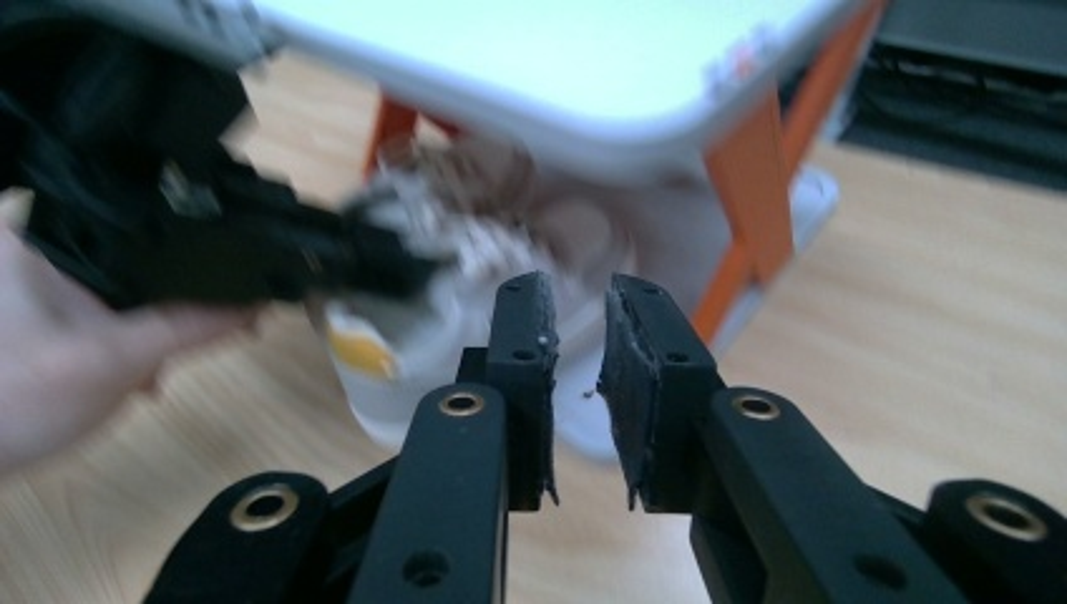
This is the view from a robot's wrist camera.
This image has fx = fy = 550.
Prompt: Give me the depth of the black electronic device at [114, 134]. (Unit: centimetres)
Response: 15.4 centimetres

